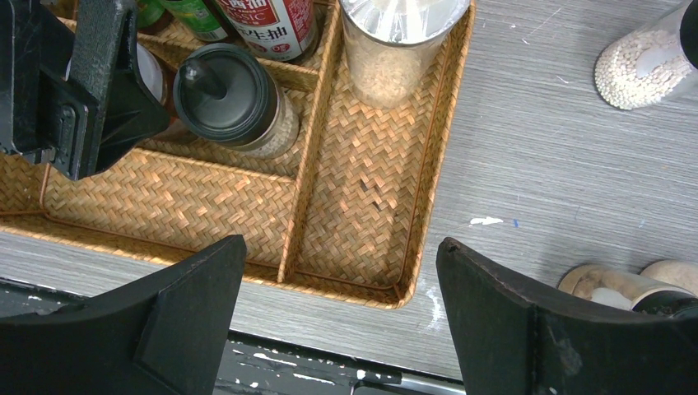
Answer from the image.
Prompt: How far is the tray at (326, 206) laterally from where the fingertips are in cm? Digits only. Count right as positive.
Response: -1.3

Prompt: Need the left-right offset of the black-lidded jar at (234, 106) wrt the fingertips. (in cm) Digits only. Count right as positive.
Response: -6.4

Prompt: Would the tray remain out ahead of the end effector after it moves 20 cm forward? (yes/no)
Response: No

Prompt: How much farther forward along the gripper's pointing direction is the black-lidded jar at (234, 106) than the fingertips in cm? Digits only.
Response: 10.3

